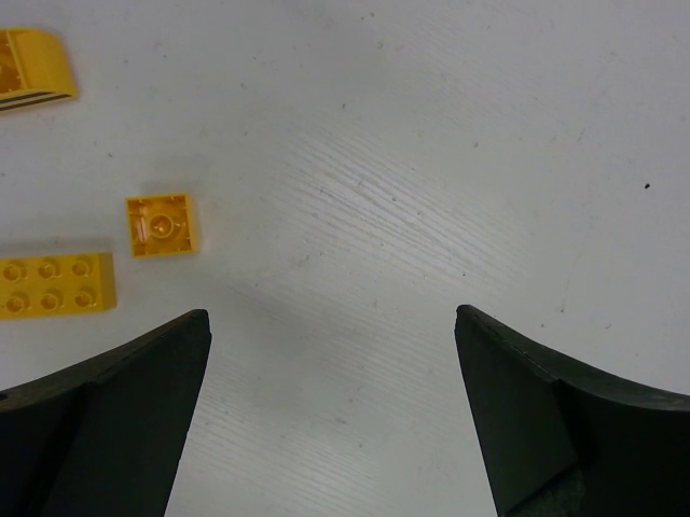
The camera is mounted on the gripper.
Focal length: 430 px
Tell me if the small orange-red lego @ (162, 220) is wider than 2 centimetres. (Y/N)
Y.
